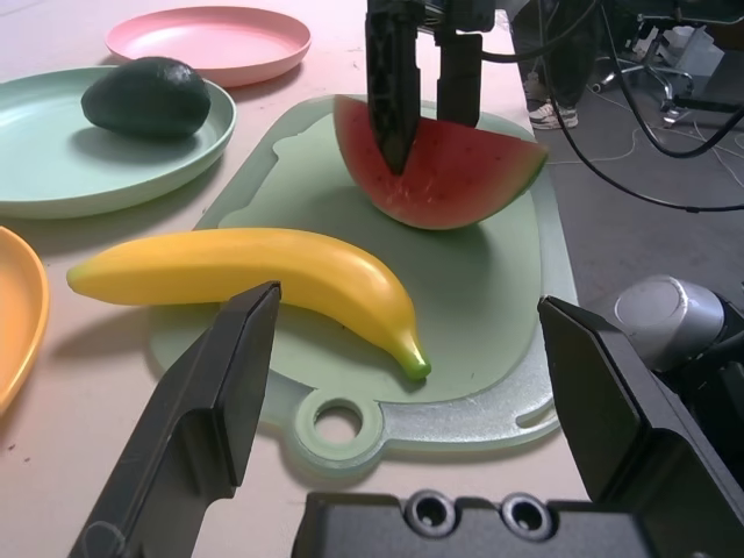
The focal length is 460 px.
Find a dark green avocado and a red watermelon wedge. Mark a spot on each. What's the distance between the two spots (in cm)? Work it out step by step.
Dark green avocado: pixel (154, 98), depth ≈ 29.5 cm
Red watermelon wedge: pixel (466, 173), depth ≈ 24.0 cm
Offset across the image ≈ 20.0 cm
Depth offset = 29.5 - 24.0 = 5.5 cm
Distance = sqrt(offset across the image^2 + depth offset^2) = sqrt(20.0^2 + 5.5^2) = 20.7 cm
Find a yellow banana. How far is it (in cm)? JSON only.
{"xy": [329, 276], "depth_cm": 19.3}
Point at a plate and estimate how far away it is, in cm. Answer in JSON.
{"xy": [236, 45], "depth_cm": 47.1}
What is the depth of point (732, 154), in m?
2.092
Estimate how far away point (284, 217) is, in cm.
26.6
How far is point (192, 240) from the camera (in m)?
0.197
